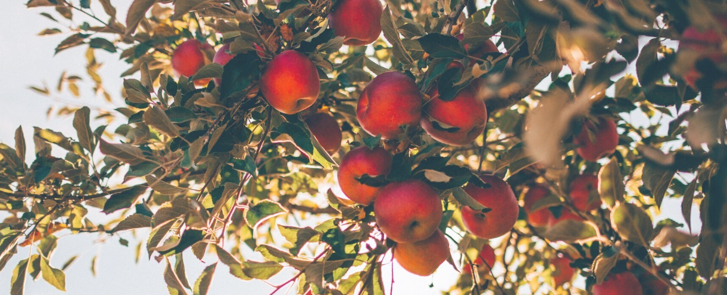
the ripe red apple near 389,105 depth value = 54.0 centimeters
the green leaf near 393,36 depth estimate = 56.1 centimeters
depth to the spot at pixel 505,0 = 55.3 centimeters
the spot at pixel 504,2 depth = 55.5 centimeters
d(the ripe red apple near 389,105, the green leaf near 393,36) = 7.9 centimeters
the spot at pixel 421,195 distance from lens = 50.7 centimeters
